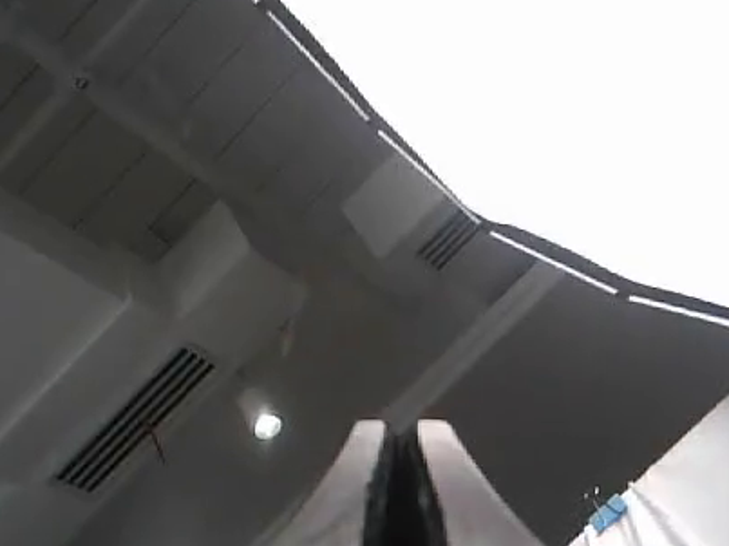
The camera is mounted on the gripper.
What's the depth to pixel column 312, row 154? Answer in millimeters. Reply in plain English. From the lens, pixel column 312, row 154 is about 1936 mm away.
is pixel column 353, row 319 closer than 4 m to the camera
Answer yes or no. yes
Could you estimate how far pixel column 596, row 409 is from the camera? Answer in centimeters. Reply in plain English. The distance between the lens and pixel column 596, row 409 is 201 cm.
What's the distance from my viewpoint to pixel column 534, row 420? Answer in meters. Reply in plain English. Looking through the camera, pixel column 534, row 420 is about 2.04 m away.
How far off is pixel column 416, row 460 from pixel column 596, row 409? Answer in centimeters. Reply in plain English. The Euclidean distance from pixel column 596, row 409 to pixel column 416, row 460 measures 200 cm.
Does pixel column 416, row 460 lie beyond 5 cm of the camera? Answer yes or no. yes
